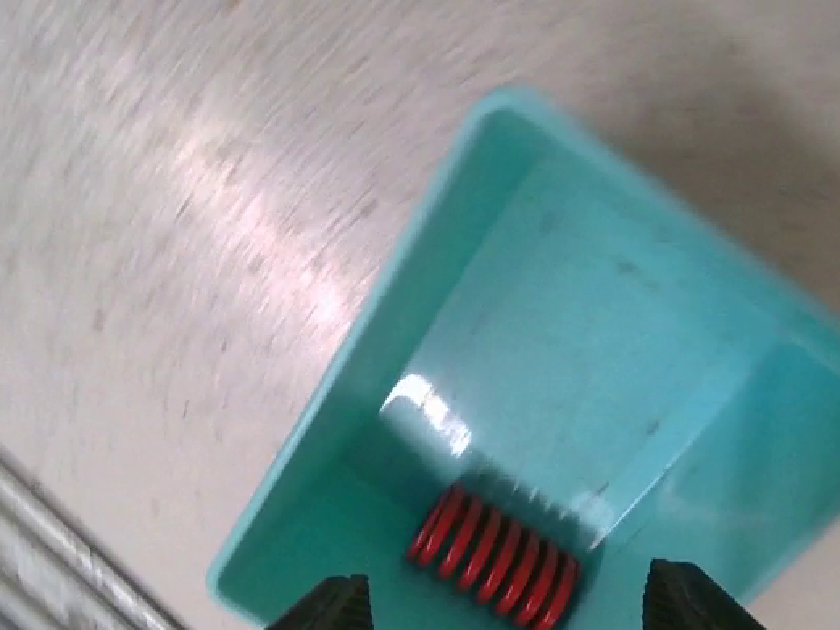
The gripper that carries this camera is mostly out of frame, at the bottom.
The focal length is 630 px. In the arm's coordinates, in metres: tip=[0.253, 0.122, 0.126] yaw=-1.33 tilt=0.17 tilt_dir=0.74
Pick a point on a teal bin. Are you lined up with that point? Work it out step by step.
Teal bin: pixel (565, 347)
Spot straight below the gripper: (528, 376)
Offset right in the image ≈ 0.012 m
Offset up in the image ≈ 0.010 m
Image right, in the arm's axes = (cos(yaw), sin(yaw)) = (cos(-1.33), sin(-1.33)) = (0.238, -0.971)
Image up, in the arm's axes = (-sin(yaw), cos(yaw)) = (0.971, 0.238)
Move = offset right * image right + offset up * image up = 0.012 * (0.238, -0.971) + 0.010 * (0.971, 0.238) = (0.013, -0.009) m
Target = tip + move = (0.253, 0.122) + (0.013, -0.009) = (0.266, 0.113) m
Length of the move = sqrt(0.013^2 + (-0.009)^2) = 0.016 m
Lined up (within 0.02 m)? 0.016 < 0.02, so yes
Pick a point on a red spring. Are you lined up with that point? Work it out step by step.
Red spring: pixel (515, 564)
Spot straight below the gripper: (528, 376)
Offset right in the image ≈ -0.003 m
Offset up in the image ≈ -0.057 m
Image right, in the arm's axes = (cos(yaw), sin(yaw)) = (cos(-1.33), sin(-1.33)) = (0.238, -0.971)
Image up, in the arm's axes = (-sin(yaw), cos(yaw)) = (0.971, 0.238)
Move = offset right * image right + offset up * image up = -0.003 * (0.238, -0.971) + (-0.057) * (0.971, 0.238) = (-0.056, -0.011) m
Target = tip + move = (0.253, 0.122) + (-0.056, -0.011) = (0.197, 0.111) m
Length of the move = sqrt((-0.056)^2 + (-0.011)^2) = 0.057 m
Lined up (within 0.02 m)? 0.057 >= 0.02, so no
